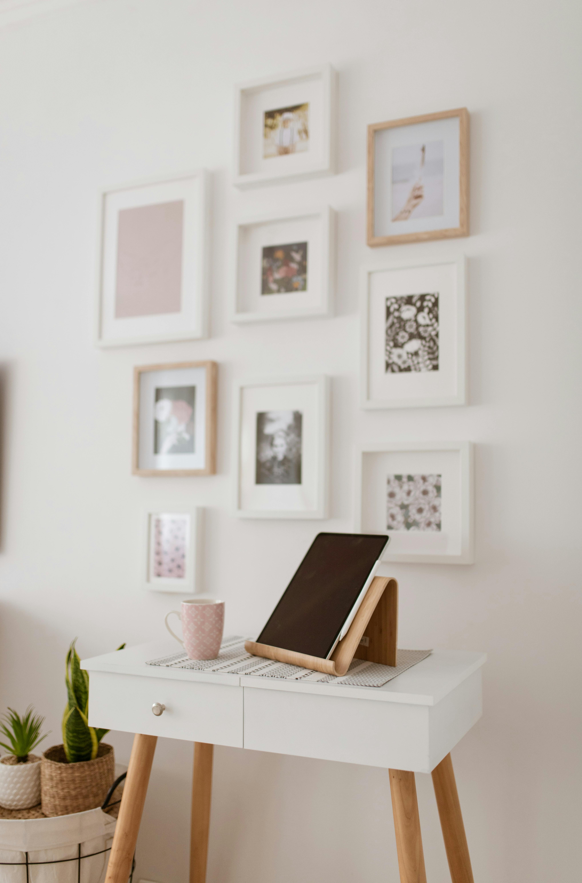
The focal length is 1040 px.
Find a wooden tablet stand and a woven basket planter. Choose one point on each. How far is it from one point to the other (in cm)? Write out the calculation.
Wooden tablet stand: pixel (357, 638), depth: about 155.0 cm
Woven basket planter: pixel (75, 780), depth: about 187.8 cm
Gap across the image: about 58.3 cm
Depth gap = 187.8 - 155.0 = 32.8 cm
Distance = sqrt(gap across the image^2 + depth gap^2) = sqrt(58.3^2 + 32.8^2) = 66.9 cm
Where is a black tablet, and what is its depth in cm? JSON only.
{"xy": [324, 592], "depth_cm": 165.1}
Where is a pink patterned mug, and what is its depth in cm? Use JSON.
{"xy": [200, 628], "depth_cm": 164.8}
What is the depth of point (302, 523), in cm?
200.5
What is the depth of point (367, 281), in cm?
197.4
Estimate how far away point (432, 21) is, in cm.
198.0
